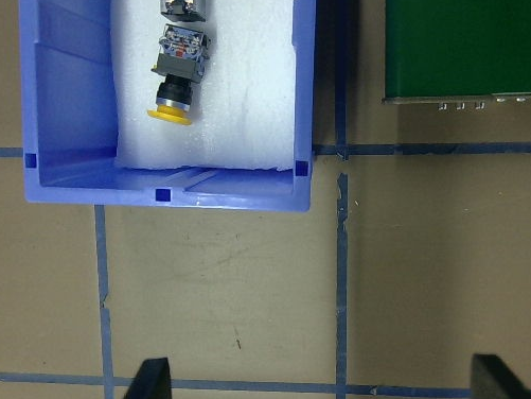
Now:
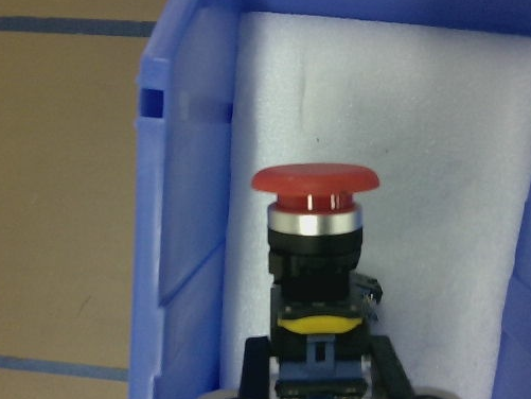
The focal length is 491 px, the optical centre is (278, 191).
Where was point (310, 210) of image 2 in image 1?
out of view
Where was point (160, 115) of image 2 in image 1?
out of view
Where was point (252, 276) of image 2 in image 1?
[131, 49]
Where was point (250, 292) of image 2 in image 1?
[130, 61]
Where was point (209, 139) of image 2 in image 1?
out of view
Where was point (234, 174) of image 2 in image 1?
out of view
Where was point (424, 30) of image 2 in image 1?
out of view
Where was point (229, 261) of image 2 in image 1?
[114, 40]
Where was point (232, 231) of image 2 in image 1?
[115, 19]
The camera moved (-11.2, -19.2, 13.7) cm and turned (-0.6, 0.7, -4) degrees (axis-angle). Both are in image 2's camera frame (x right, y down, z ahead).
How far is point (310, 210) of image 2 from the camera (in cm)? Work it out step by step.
Match in image 1: out of view, so can't triangulate
Depth ≈ 14.0 cm
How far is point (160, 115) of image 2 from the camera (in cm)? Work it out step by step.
Match in image 1: out of view, so can't triangulate
Depth ≈ 18.0 cm
